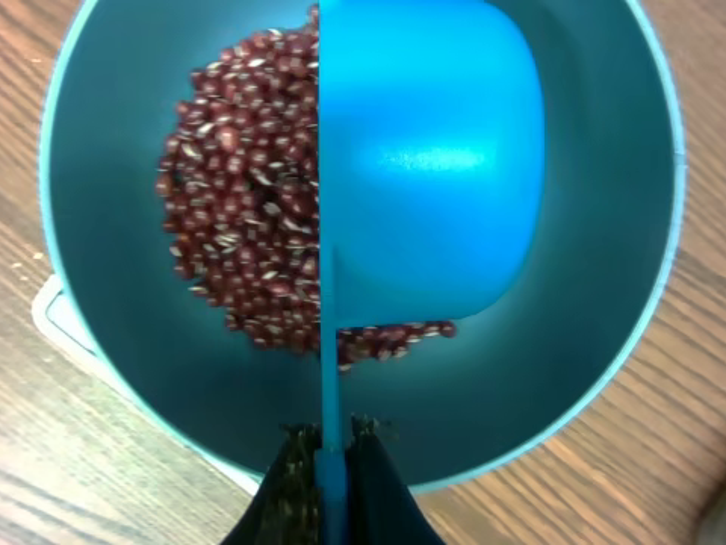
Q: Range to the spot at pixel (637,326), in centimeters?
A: approx. 13.3 centimeters
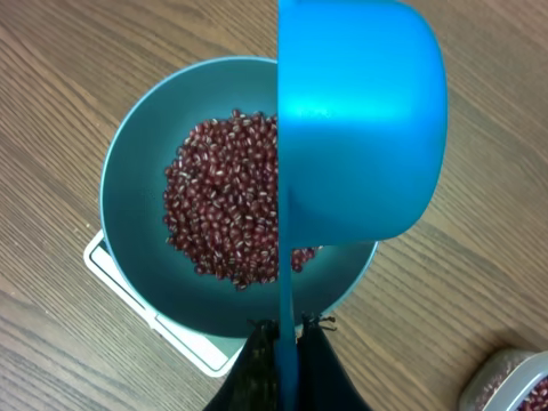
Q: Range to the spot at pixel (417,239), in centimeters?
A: approx. 31.3 centimeters
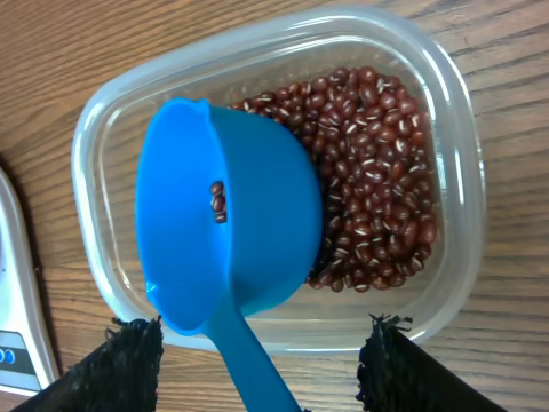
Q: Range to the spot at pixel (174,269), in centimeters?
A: approx. 15.8 centimeters
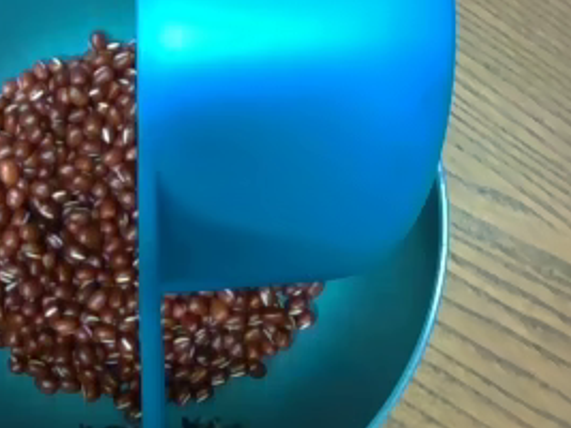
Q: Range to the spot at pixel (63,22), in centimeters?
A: approx. 21.9 centimeters
